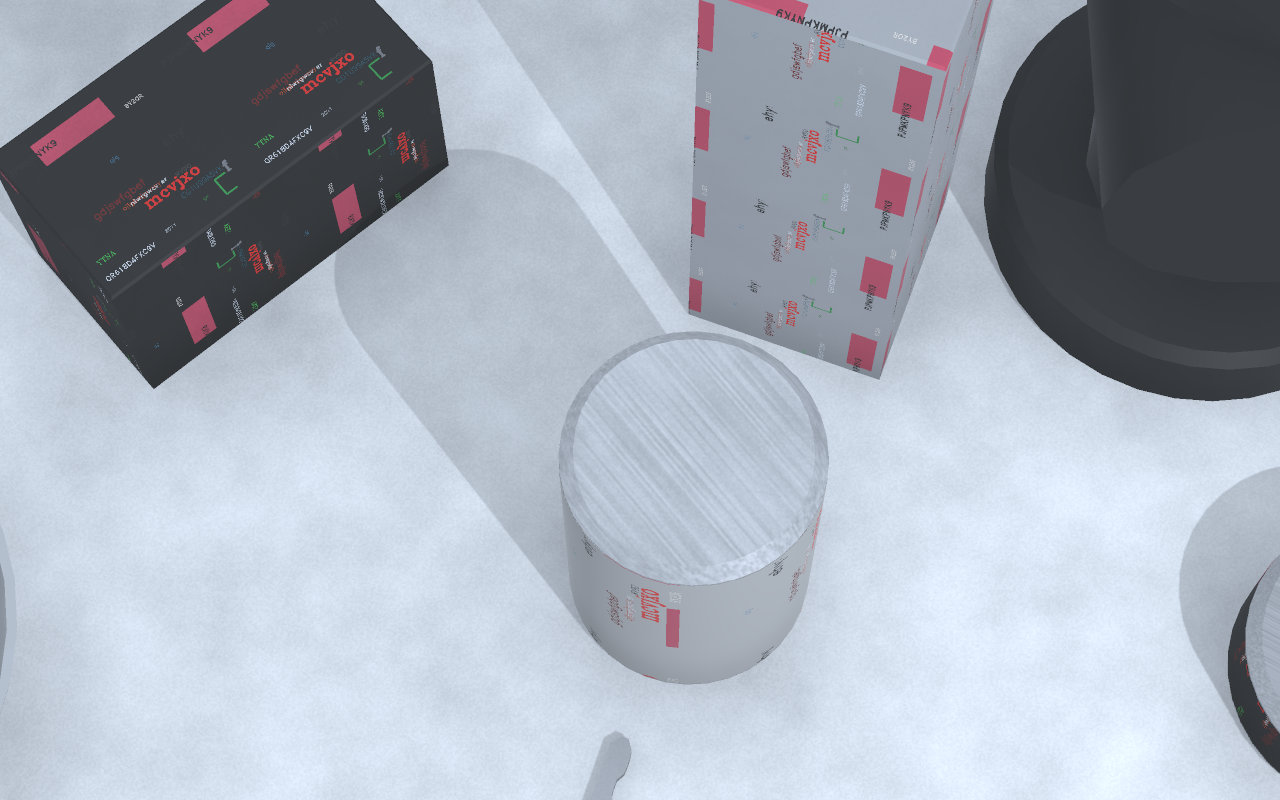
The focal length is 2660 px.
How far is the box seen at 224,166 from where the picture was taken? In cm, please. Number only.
79.8

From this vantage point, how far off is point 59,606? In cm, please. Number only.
82.5

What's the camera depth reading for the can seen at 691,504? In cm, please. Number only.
72.0

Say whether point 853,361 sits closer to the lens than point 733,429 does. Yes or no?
no

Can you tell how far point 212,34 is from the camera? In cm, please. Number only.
81.5

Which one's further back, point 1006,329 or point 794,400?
point 1006,329

